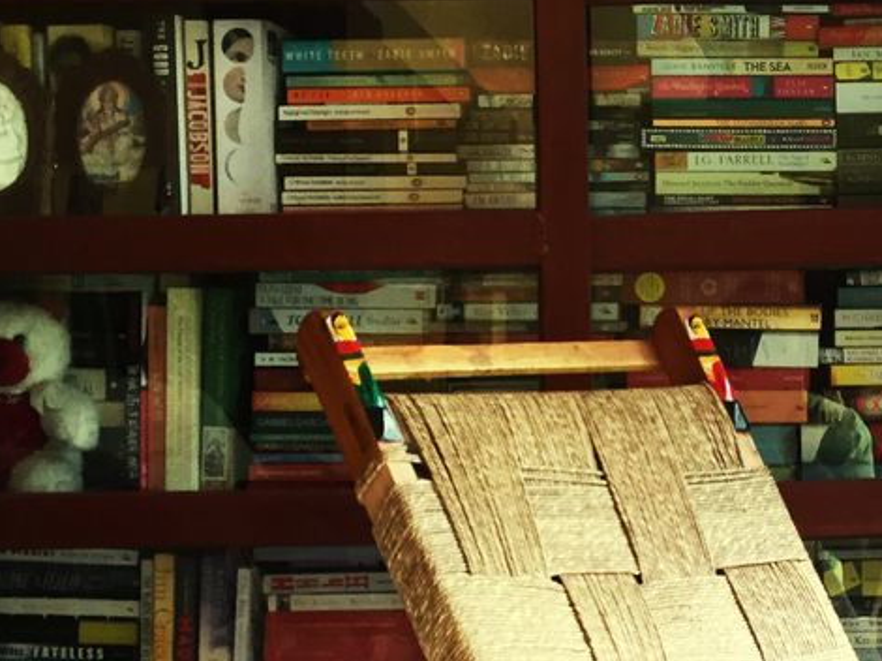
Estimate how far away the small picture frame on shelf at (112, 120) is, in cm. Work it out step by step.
Opposite edges: (115, 45), (115, 215)
Actual size ≈ 20.1 cm
Size in pixels = 215 - 45 = 170 px
Focal length ≈ 1940 px
Depth = focal length * actual size / size in pixels = 1940 * 20.1 / 170 = 229.4 cm
